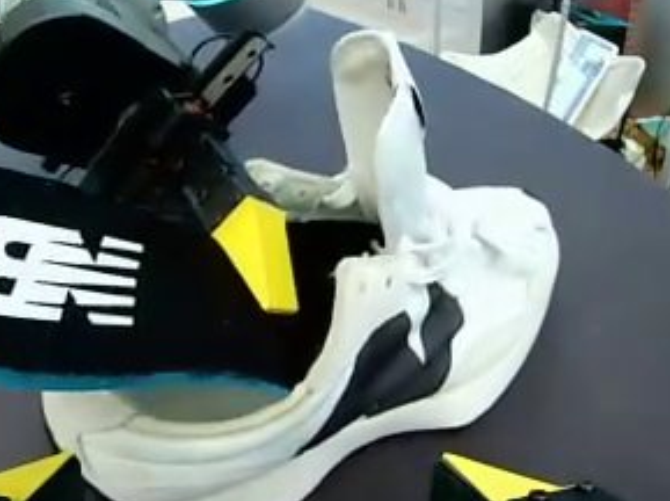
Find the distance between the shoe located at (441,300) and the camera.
approx. 20.9 centimeters
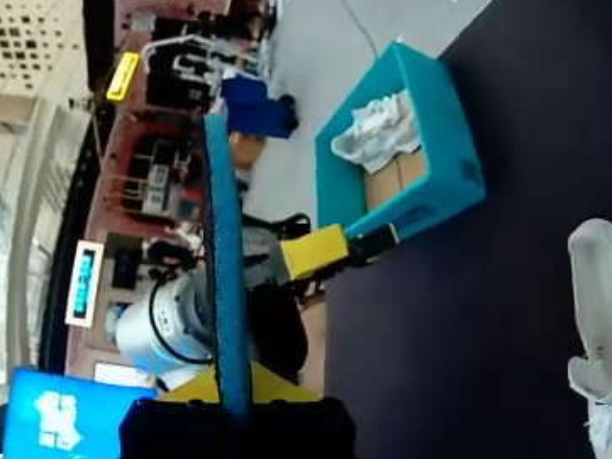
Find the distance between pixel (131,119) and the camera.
approx. 623.7 centimeters
